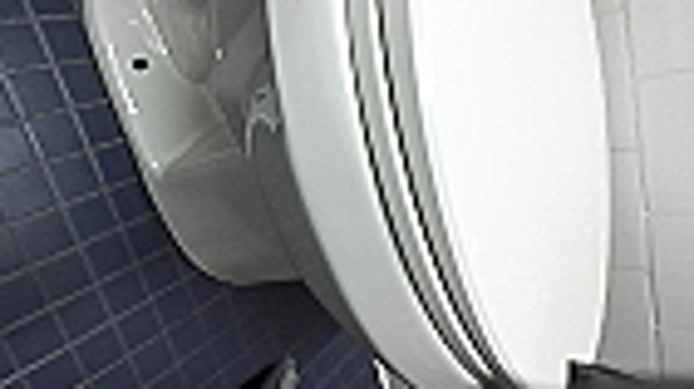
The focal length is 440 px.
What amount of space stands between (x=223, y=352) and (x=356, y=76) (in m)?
0.56

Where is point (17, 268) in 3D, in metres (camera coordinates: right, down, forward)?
(-0.367, 0.082, 0.485)

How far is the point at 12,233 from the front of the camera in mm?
484

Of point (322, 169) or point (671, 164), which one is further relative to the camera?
point (671, 164)

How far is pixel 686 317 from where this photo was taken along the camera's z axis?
534 millimetres

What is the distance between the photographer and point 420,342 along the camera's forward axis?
32.1 centimetres

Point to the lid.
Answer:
[504,145]

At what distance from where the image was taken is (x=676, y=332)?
0.55m

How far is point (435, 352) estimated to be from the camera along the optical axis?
32.6 centimetres

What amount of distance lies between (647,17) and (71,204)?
680 millimetres

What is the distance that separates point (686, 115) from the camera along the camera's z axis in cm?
47.3

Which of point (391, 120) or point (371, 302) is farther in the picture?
point (371, 302)

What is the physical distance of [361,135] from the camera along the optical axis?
0.831 ft

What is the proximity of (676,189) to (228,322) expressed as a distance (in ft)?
2.03

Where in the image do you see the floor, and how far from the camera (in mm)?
(22, 209), 493 mm

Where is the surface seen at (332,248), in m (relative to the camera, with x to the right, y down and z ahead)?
(-0.010, 0.036, 0.290)

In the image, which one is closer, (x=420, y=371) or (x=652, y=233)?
(x=420, y=371)

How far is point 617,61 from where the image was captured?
1.633 ft

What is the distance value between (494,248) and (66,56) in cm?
53.7
